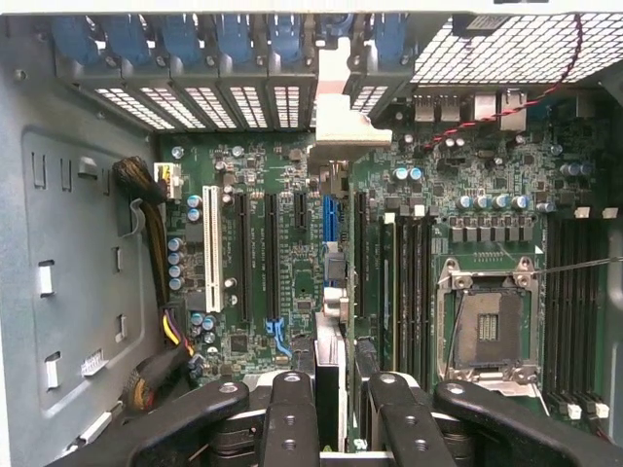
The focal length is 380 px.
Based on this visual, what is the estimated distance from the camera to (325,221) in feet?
0.877

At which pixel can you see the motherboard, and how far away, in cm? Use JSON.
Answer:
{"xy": [282, 254], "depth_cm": 27.4}

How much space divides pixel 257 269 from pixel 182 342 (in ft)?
0.239

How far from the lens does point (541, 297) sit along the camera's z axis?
282mm

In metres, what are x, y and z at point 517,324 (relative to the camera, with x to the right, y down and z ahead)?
(0.153, 0.064, 0.281)

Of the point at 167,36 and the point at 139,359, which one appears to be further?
the point at 139,359

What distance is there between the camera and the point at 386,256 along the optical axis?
0.259 meters

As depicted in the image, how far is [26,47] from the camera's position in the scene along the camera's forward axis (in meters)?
0.142

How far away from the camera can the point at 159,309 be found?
25.4 cm

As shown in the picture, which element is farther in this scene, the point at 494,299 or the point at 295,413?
the point at 494,299

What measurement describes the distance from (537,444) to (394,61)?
14.4 cm

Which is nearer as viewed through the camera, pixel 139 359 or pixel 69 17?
pixel 69 17

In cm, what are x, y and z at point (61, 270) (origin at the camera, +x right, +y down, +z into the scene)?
(-10.6, 1.4, 16.2)

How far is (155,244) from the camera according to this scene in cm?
25.5

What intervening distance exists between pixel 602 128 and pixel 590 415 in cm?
20.8

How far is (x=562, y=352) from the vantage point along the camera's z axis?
281 mm

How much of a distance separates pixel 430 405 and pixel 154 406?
168 mm

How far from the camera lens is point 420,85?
23.6 centimetres
